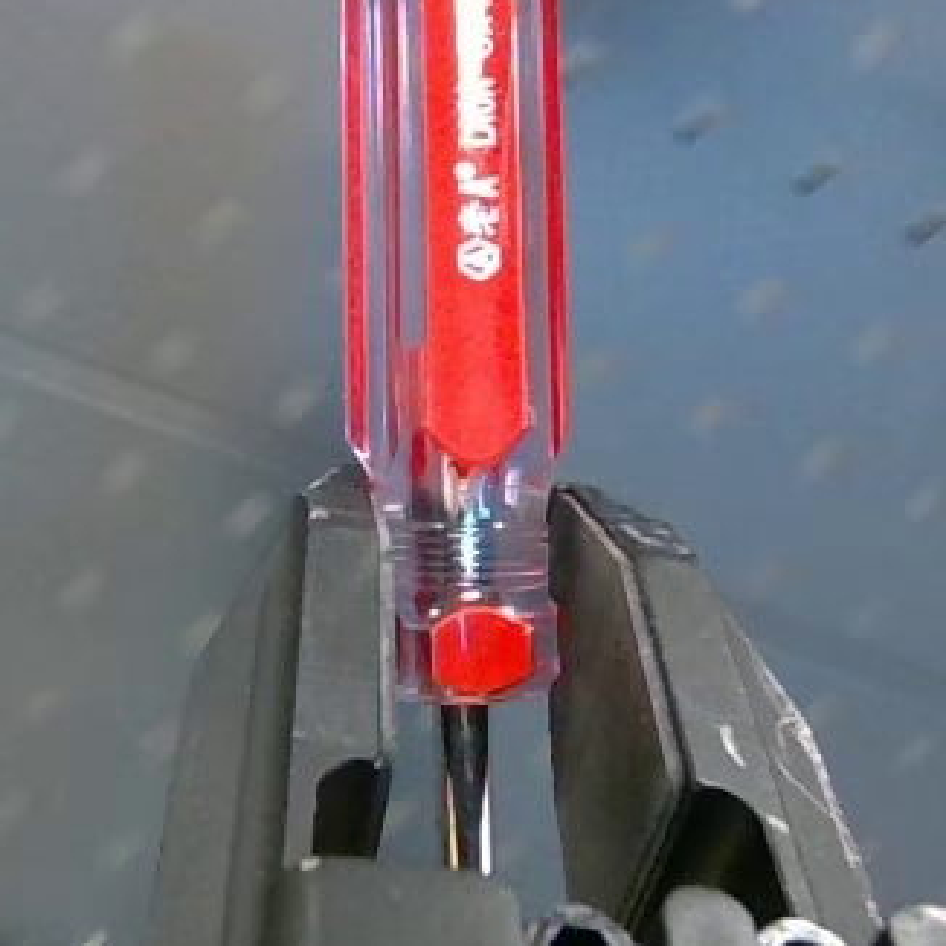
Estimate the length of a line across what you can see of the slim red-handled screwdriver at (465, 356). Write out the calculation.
True size: about 2.3 cm
Edge pixels: (346, 358), (563, 355)
Size in the image = sqrt((563 - 346)^2 + (358 - 355)^2) = 217 px
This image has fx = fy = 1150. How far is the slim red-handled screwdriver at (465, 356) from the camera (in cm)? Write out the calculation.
Depth = focal length * true size / size in the image = 1150 * 2.3 / 217 = 12.2 cm
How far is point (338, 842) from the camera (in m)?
0.08
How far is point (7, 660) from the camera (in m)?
0.22
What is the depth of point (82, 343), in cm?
21.3
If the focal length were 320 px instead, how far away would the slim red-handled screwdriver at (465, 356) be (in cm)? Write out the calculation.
Depth = focal length * true size / size in the image = 320 * 2.3 / 217 = 3.4 cm
